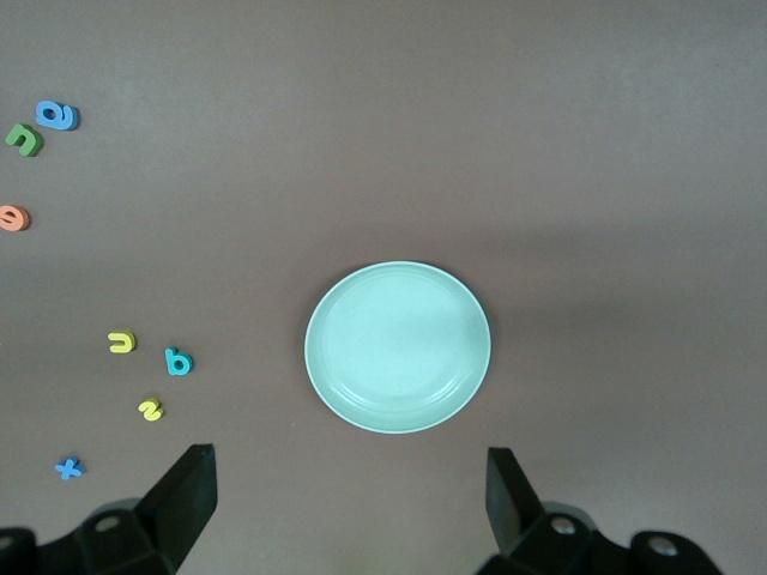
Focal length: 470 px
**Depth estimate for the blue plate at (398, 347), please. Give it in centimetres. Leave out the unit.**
51.7

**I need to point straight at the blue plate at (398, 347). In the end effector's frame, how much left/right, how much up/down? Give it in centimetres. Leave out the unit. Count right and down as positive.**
(2.7, 4.6)

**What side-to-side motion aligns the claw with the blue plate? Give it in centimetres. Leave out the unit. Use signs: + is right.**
2.7

